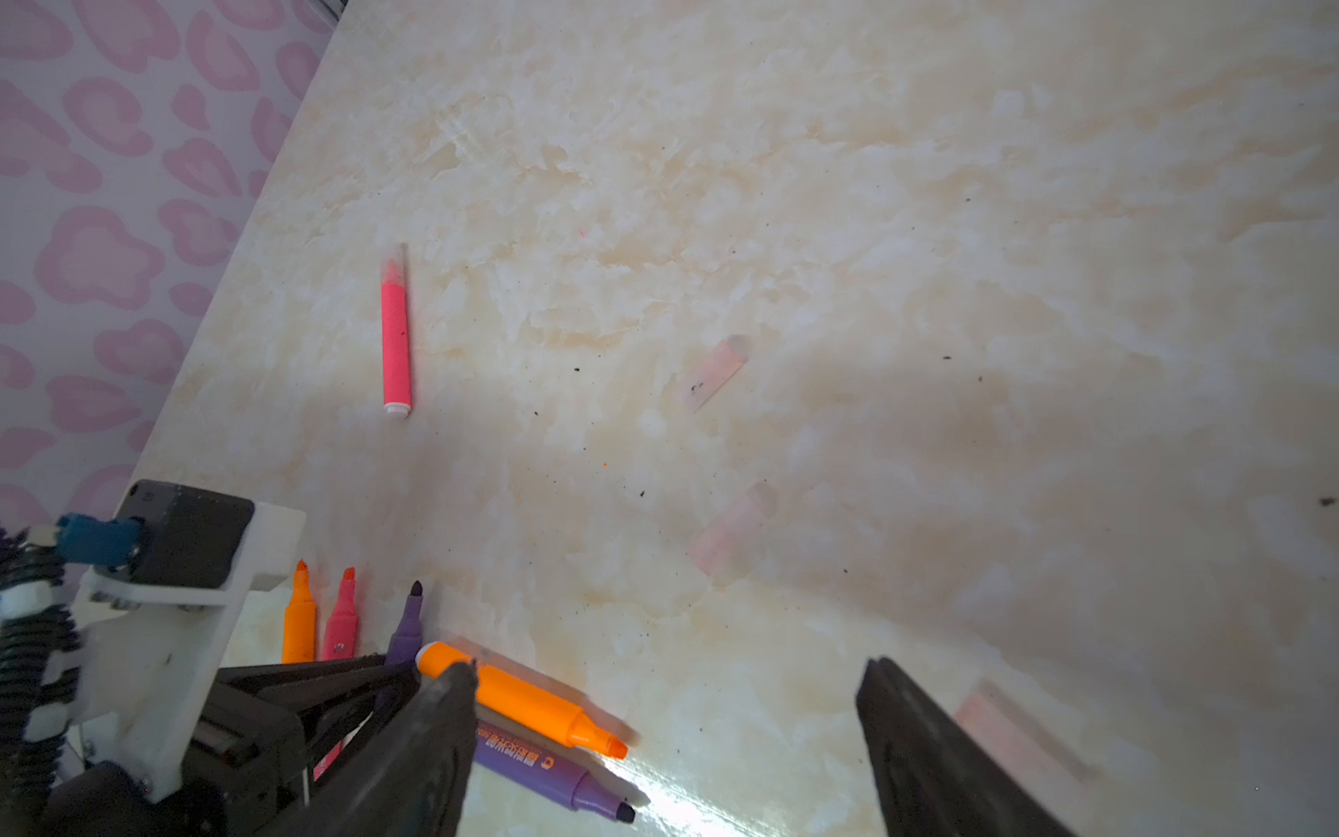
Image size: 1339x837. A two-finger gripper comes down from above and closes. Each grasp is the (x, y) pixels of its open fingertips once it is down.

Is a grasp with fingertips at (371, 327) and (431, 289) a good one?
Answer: Yes

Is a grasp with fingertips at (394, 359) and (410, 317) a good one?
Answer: No

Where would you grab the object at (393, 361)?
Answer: [[377, 356], [428, 315]]

